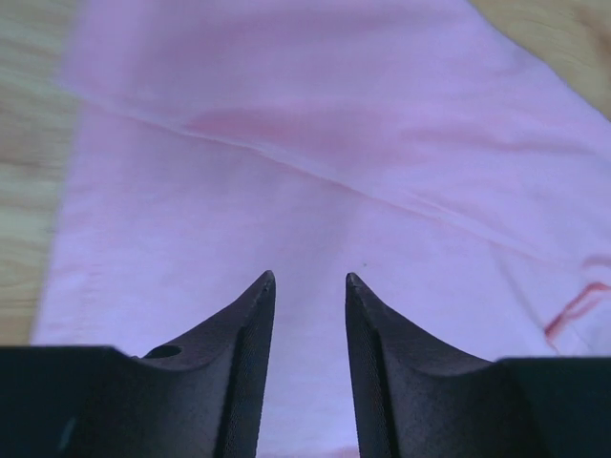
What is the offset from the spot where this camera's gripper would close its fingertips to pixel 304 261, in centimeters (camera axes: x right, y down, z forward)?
(-0.3, -0.3, 6.1)

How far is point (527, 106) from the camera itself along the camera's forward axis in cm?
20.9

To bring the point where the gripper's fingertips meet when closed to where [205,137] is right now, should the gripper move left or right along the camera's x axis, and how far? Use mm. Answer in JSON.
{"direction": "left", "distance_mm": 46}

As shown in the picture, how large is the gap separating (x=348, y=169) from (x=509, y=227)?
13.0 cm

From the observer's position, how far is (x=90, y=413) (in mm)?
31

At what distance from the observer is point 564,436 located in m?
0.029

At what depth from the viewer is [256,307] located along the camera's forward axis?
103 mm

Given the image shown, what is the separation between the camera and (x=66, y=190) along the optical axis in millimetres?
155

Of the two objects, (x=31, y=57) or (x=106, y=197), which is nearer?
(x=31, y=57)

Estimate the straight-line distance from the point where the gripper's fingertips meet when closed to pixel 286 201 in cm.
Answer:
5.6

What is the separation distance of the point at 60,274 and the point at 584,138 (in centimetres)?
30.7

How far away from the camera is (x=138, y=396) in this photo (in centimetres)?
3.9

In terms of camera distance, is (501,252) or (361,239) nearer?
(361,239)

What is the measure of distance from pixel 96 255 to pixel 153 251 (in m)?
0.025

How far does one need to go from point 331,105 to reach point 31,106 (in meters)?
0.120

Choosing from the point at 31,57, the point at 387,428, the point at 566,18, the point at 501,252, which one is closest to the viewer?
the point at 387,428

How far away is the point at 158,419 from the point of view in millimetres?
44

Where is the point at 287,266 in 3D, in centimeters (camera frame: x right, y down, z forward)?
(-1.3, 1.9, 20.8)

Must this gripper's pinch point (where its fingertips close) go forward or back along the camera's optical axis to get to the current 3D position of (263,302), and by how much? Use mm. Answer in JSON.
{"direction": "back", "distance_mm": 39}

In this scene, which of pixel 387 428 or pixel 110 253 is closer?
pixel 387 428

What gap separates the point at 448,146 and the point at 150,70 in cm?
15.2

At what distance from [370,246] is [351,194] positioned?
0.038 meters

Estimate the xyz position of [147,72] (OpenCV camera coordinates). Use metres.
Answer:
(-0.065, -0.063, 0.145)

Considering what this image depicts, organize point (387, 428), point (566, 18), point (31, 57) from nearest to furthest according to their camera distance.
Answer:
point (387, 428), point (31, 57), point (566, 18)

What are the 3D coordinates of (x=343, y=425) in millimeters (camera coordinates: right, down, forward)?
(25, 156, 298)

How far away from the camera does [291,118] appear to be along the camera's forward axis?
171 millimetres

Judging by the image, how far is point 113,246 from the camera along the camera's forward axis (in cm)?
17.2
